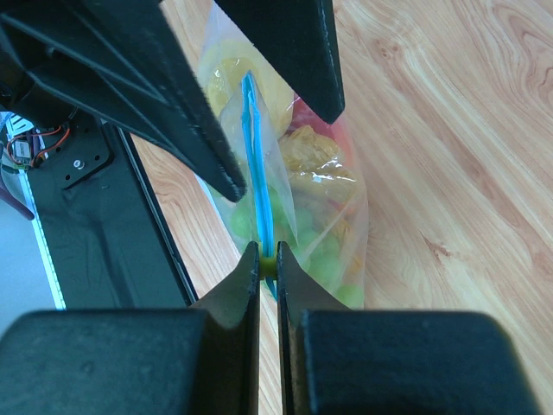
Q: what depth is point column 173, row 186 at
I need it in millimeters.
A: 342
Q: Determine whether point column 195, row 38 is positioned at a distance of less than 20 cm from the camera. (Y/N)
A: N.
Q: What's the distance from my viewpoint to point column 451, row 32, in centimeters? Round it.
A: 31
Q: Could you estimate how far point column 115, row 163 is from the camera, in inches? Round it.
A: 14
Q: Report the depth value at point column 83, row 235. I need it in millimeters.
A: 347
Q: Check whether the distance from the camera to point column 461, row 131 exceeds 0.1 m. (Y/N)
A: Y.
